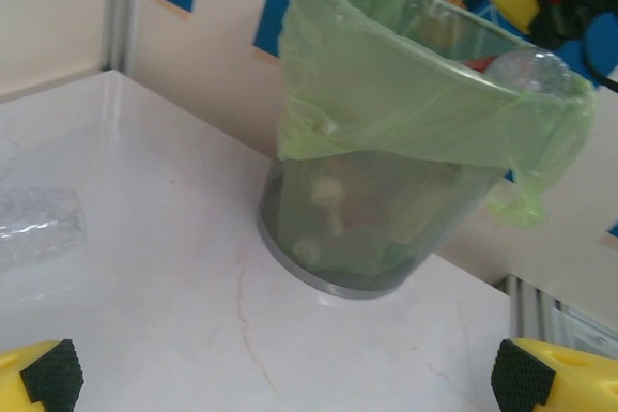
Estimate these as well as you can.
<question>Compute the distance along the gripper's forward axis from the finger tips to the bottle at [17, 227].</question>
<answer>about 0.239 m</answer>
<question>Before grasping the bottle at [17, 227], does the gripper need to go left?</question>
<answer>yes</answer>
